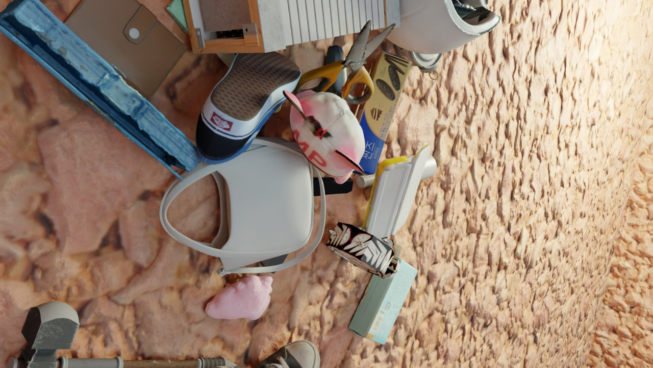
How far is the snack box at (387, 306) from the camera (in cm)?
95.7
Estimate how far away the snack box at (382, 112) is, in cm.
80.7
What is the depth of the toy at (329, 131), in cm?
64.5
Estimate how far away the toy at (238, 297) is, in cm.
70.6
